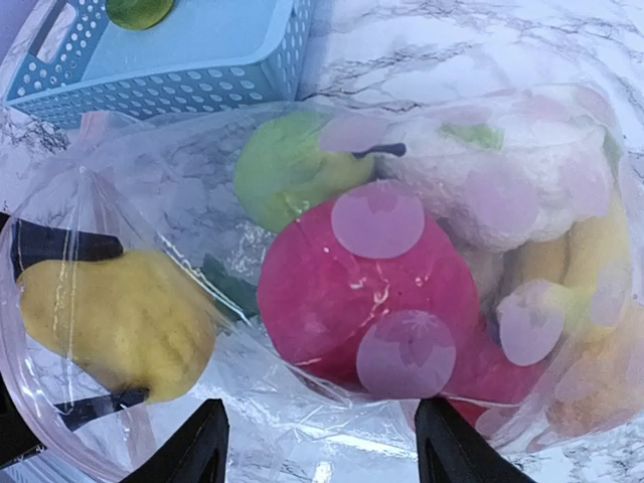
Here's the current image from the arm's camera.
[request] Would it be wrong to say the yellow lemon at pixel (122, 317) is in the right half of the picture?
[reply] yes
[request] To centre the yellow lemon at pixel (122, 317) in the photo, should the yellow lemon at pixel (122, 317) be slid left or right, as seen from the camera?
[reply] right
